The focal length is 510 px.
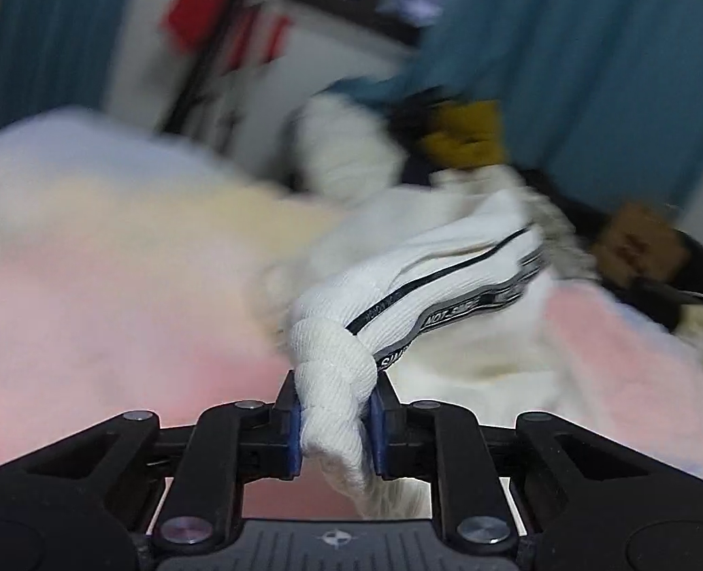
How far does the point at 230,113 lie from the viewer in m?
1.42

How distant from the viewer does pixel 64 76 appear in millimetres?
1491

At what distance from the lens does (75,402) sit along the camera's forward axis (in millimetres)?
298

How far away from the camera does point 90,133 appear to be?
59.0 cm

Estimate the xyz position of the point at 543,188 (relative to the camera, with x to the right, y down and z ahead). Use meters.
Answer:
(0.608, -0.302, 1.501)

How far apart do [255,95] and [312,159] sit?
580mm

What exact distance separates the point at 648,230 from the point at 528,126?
60.1 centimetres

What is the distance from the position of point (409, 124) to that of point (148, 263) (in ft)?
3.68

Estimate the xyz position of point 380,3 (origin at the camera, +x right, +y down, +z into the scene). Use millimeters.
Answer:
(111, -1038, 1667)

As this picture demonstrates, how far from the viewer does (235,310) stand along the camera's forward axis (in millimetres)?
464

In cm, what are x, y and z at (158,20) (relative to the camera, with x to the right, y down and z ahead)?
(-68.0, -93.0, 151.6)

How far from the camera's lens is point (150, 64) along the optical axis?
159.5cm

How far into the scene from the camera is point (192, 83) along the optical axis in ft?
3.02

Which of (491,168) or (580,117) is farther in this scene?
(580,117)

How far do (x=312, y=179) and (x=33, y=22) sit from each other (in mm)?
1253

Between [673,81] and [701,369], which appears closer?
[701,369]

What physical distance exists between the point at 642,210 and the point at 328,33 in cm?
131.3

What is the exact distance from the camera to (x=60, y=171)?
487 mm

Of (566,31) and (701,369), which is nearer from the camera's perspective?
(701,369)

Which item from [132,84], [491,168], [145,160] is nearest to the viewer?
[145,160]

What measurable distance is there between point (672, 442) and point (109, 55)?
188.8 centimetres

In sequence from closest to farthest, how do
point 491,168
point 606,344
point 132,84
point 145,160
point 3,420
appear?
1. point 3,420
2. point 145,160
3. point 606,344
4. point 491,168
5. point 132,84

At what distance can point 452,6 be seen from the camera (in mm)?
1423
